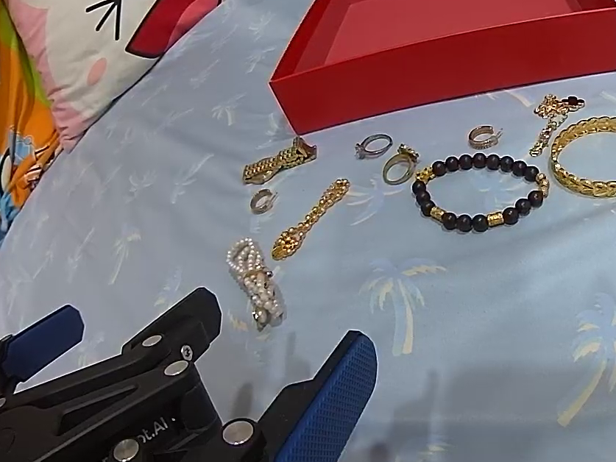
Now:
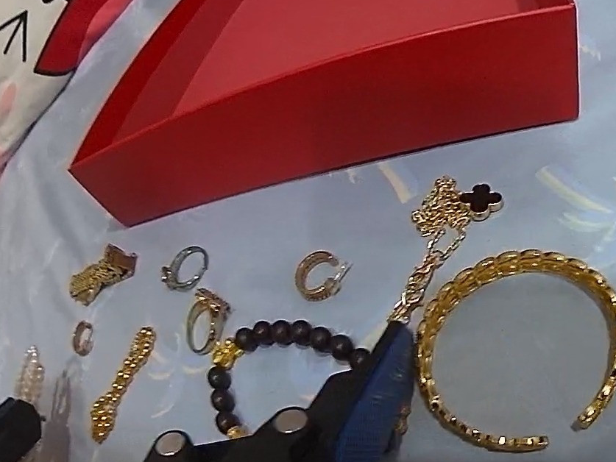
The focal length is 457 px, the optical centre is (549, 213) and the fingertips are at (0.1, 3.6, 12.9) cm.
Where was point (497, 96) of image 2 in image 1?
[569, 57]
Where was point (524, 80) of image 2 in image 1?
[586, 49]
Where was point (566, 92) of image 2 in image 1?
[612, 56]
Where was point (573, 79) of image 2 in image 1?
out of view
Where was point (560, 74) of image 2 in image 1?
[609, 46]
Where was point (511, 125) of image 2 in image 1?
[577, 73]
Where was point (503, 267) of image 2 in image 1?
[590, 127]
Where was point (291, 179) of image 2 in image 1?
[430, 102]
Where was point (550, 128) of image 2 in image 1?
[601, 75]
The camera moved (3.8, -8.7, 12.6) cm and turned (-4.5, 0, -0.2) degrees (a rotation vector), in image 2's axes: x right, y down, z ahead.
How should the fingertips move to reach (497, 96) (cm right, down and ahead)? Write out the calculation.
In image 1: (569, 57)
Lens distortion: too large to triangulate
Depth ≈ 15.5 cm
Right of the camera = (x − centre x) × depth / focal length = (497 − 549) × 15.5 / 457 = -1.8 cm
Down from the camera = (y − centre y) × depth / focal length = (96 − 213) × 15.5 / 457 = -4.0 cm
Offset = (right, down, depth) − fingertips = (-1.8, -4.0, 15.5) − (0.1, 3.6, 12.9) = (-1.9, -7.6, 2.6) cm
Would the fingertips close on that exact spot? no
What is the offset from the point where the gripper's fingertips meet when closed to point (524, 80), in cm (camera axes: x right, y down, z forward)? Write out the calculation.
In image 1: (586, 49)
Lens distortion: too large to triangulate
Depth ≈ 15.1 cm
Right of the camera = (x − centre x) × depth / focal length = (524 − 549) × 15.1 / 457 = -0.8 cm
Down from the camera = (y − centre y) × depth / focal length = (80 − 213) × 15.1 / 457 = -4.4 cm
Offset = (right, down, depth) − fingertips = (-0.8, -4.4, 15.1) − (0.1, 3.6, 12.9) = (-0.9, -8.0, 2.2) cm
Would the fingertips close on that exact spot? no
